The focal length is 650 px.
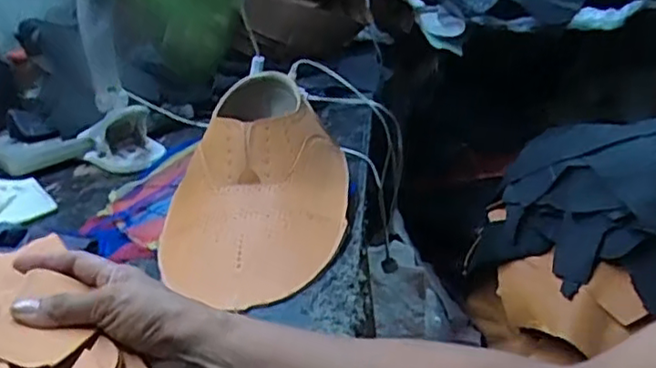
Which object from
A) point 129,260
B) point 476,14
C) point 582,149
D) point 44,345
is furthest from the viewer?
point 476,14

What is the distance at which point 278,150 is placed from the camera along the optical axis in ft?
2.212

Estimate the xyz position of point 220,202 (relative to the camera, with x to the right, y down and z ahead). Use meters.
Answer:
(-0.108, 0.019, 0.649)

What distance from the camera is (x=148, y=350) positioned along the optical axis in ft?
1.329

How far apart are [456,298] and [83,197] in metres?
0.881

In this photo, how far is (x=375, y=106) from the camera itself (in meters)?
0.974

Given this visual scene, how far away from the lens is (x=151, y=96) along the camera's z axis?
1002mm

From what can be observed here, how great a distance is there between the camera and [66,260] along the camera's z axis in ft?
1.503

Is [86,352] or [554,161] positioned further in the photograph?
[554,161]

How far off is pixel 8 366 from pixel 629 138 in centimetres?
89.4

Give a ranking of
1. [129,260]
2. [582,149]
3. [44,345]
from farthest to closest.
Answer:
1. [582,149]
2. [129,260]
3. [44,345]

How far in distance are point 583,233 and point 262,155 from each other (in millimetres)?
503

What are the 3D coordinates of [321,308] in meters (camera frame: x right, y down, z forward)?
(-0.006, 0.104, 0.542)

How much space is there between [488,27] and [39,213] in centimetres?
93.5

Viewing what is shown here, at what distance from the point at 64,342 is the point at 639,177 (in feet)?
2.628

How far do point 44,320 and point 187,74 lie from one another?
67.7 cm

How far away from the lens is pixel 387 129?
998 millimetres

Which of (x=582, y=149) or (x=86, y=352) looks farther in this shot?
(x=582, y=149)

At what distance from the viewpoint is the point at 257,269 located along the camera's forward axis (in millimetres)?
591

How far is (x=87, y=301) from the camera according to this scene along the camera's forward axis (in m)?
0.405

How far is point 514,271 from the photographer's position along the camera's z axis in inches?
37.94

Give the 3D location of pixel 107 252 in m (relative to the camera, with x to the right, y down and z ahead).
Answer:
(-0.225, 0.070, 0.664)

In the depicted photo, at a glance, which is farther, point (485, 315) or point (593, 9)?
point (593, 9)
